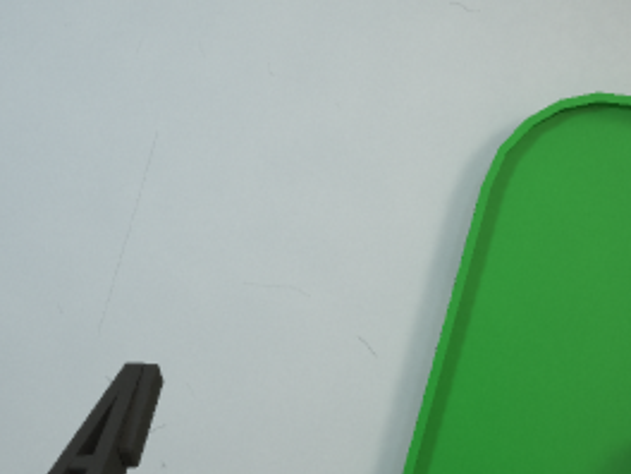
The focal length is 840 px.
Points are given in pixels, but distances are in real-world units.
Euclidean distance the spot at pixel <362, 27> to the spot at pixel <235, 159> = 7 centimetres
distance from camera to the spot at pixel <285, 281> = 32 centimetres
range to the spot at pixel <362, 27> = 32 centimetres
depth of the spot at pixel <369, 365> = 31 centimetres
